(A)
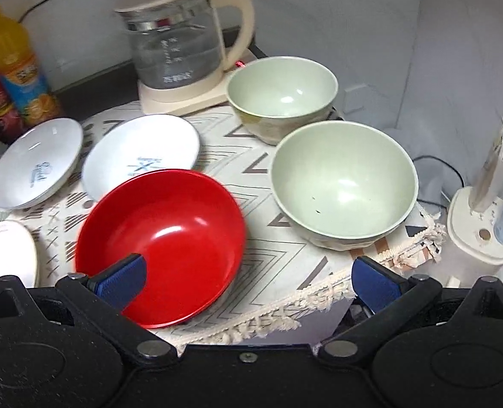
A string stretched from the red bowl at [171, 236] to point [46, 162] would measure 12.3 inches.
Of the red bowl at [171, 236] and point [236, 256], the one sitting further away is the red bowl at [171, 236].
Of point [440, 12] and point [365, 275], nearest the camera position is point [365, 275].
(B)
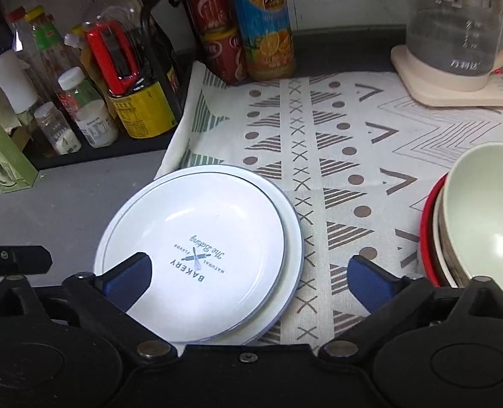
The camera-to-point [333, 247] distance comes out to 11.7 inches.
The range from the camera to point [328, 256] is 11.5 inches.
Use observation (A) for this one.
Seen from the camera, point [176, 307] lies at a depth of 11.4 inches.
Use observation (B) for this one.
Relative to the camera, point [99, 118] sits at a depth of 16.5 inches.
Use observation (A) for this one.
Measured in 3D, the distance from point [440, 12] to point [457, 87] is 9.0 inches.
